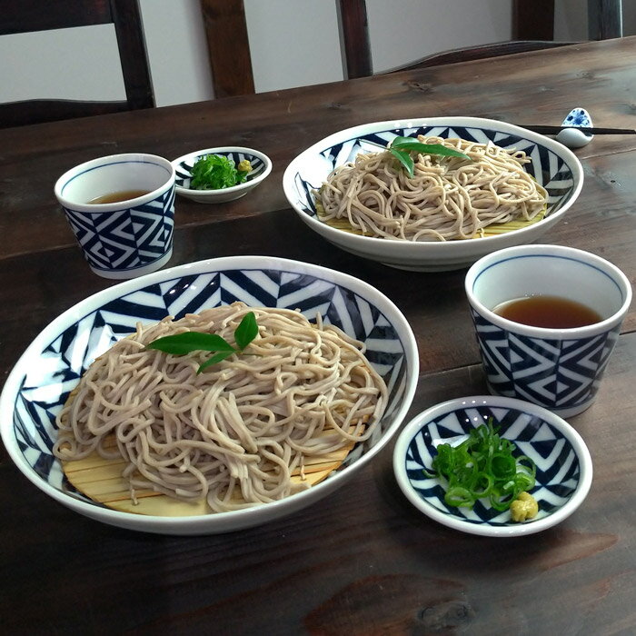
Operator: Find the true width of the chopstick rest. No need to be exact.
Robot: approx. 3 centimeters
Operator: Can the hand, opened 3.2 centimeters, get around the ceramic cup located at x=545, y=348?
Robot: no
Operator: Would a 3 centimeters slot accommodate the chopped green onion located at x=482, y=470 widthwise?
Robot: no
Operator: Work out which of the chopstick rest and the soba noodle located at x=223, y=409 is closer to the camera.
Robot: the soba noodle
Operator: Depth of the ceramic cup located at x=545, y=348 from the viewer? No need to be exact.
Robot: approx. 57 centimeters
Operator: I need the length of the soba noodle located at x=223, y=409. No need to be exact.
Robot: approx. 17 centimeters
